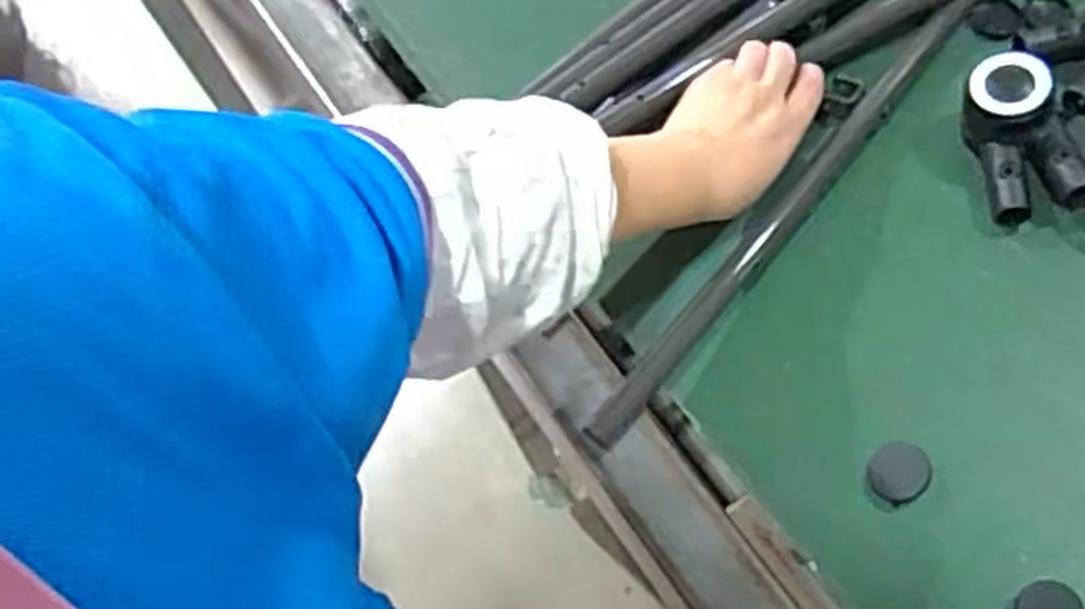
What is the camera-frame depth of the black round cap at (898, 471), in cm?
57.4
